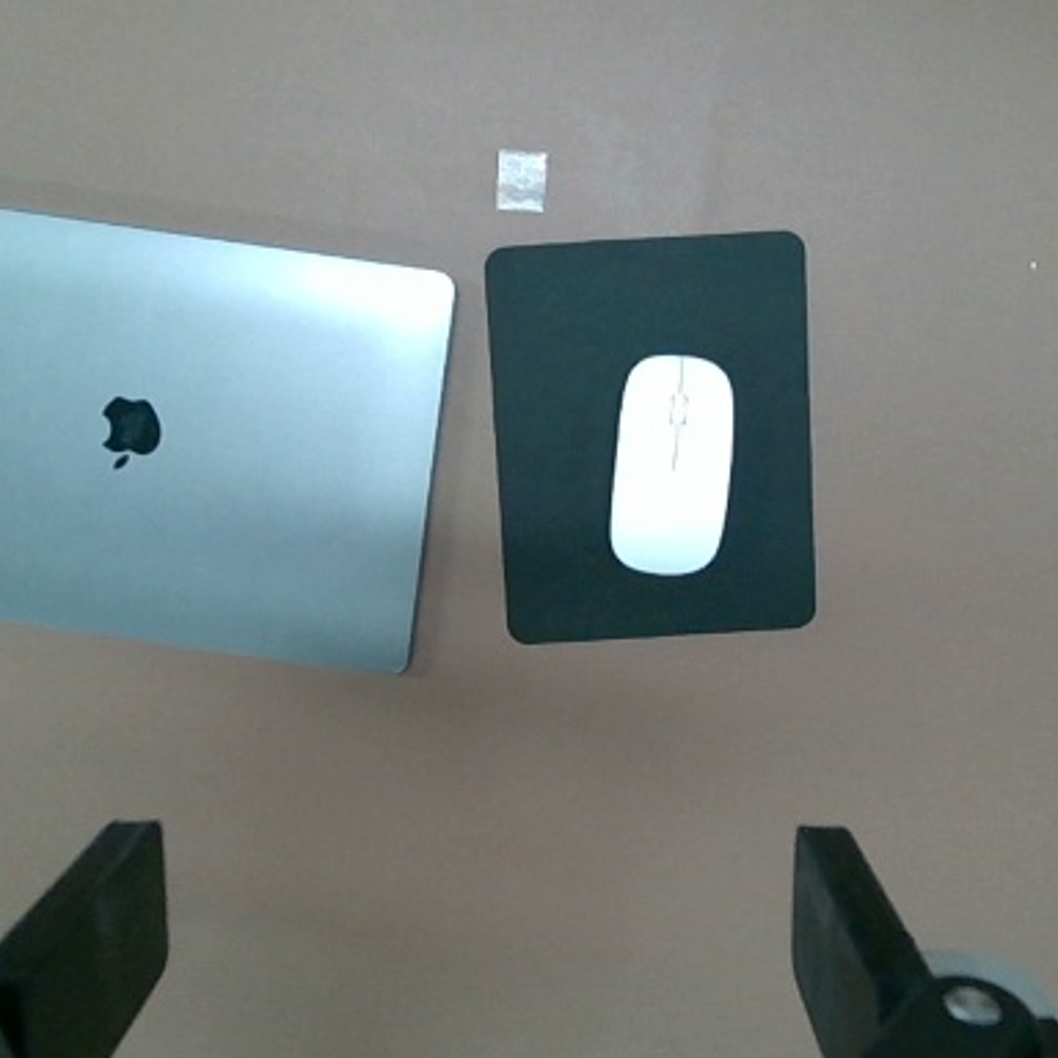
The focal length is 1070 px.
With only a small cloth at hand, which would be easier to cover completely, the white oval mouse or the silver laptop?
The white oval mouse
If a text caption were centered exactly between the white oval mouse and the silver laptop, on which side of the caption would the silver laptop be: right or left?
Left
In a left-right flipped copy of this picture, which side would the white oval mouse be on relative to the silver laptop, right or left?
Left
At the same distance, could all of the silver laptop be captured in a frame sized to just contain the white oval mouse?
No
